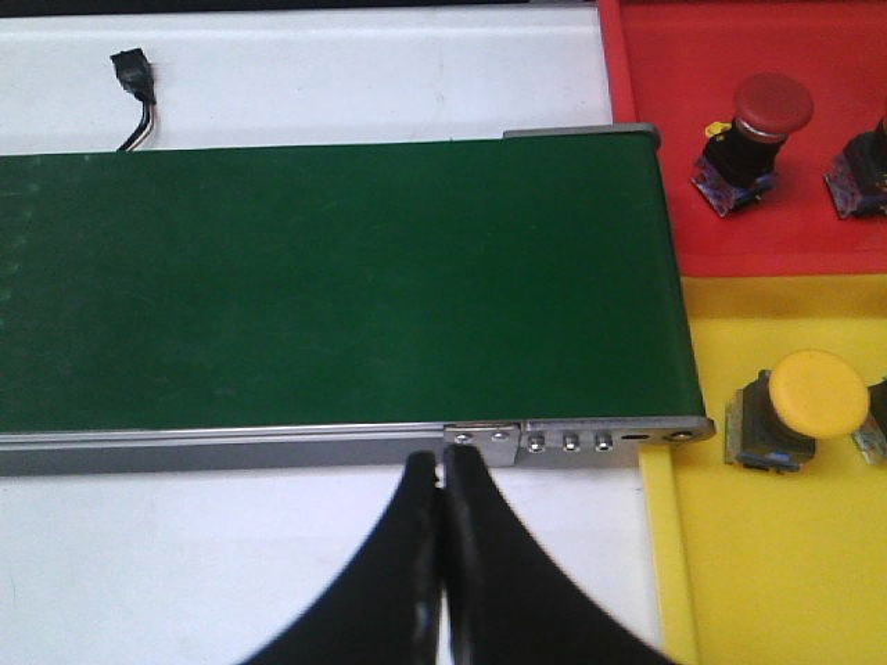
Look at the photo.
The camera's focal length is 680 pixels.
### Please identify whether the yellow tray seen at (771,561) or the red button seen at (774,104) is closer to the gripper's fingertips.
the yellow tray

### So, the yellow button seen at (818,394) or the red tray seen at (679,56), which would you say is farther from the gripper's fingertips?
the red tray

